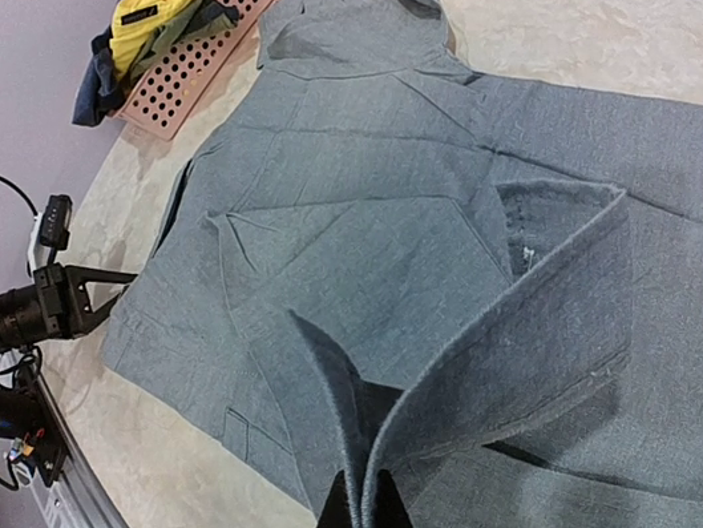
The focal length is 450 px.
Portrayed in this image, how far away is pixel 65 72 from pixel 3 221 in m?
0.239

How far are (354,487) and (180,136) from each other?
50.6cm

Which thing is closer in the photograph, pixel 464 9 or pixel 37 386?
pixel 464 9

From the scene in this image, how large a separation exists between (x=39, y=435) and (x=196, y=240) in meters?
0.335

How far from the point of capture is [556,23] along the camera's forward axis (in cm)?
30.4

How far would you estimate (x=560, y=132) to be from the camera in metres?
0.276

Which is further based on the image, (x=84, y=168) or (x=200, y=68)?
(x=84, y=168)

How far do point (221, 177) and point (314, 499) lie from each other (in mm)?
286

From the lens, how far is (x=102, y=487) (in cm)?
37.8

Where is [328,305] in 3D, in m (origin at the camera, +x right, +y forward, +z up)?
(-0.015, 0.311, -0.028)

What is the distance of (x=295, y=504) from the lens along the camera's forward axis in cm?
28.0

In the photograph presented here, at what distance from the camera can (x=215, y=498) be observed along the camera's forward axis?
0.312m

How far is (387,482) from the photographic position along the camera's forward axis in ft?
0.278

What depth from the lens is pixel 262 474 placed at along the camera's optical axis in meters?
0.299

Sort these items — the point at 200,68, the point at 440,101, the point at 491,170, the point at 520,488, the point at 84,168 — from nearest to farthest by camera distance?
the point at 520,488 < the point at 491,170 < the point at 440,101 < the point at 200,68 < the point at 84,168

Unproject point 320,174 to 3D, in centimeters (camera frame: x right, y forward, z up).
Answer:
(-2.5, 36.0, 7.1)

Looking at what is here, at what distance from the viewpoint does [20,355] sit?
1.721 ft

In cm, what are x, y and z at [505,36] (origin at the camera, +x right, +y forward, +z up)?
(12.5, 32.3, 18.5)

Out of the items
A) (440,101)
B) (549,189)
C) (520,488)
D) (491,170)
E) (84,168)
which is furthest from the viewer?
(84,168)

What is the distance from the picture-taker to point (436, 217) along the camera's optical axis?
0.300 m

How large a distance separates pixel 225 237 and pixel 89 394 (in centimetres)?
25.7

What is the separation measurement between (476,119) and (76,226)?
55.9 centimetres
